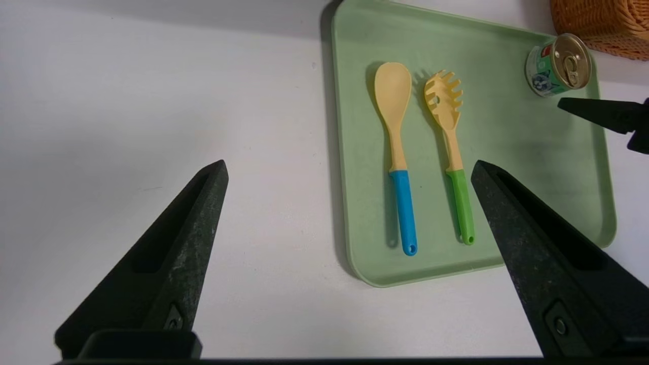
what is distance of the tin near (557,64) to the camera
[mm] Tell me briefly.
Seen from the camera, the tin near (557,64) lies at a depth of 362 mm.

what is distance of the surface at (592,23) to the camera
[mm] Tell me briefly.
Seen from the camera, the surface at (592,23) lies at a depth of 382 mm.

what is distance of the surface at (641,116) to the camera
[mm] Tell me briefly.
Seen from the camera, the surface at (641,116) lies at a depth of 292 mm.

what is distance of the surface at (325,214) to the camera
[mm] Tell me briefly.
Seen from the camera, the surface at (325,214) lies at a depth of 285 mm.

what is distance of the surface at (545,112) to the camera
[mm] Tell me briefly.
Seen from the camera, the surface at (545,112) lies at a depth of 397 mm.

